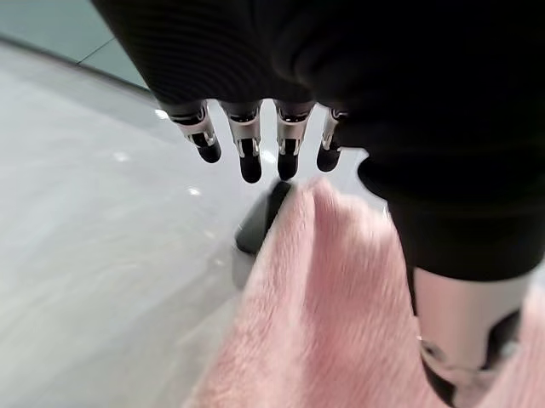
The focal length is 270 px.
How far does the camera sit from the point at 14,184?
0.744ft

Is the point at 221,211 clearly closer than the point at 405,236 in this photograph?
No

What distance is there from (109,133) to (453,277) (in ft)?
1.011

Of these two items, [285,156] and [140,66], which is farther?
[285,156]

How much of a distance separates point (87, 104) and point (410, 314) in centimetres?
35.8

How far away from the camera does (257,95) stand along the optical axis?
9.6 cm

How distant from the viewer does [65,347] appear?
0.566 feet

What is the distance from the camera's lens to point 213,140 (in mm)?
161

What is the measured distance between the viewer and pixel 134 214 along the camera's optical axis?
22.6 cm

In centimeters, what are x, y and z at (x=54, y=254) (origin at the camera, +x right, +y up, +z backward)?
(-16.8, -2.6, -20.1)

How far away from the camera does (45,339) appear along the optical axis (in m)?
0.173

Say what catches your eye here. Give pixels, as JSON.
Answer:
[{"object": "towel", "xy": [323, 306]}]

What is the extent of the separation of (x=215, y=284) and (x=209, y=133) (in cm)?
11.2

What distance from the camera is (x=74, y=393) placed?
0.161 m

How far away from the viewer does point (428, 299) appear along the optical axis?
71 mm

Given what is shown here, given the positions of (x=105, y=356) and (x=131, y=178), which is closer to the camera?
(x=105, y=356)

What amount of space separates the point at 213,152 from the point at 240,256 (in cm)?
8.6

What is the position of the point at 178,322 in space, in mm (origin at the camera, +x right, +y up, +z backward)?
(-70, -72, -187)
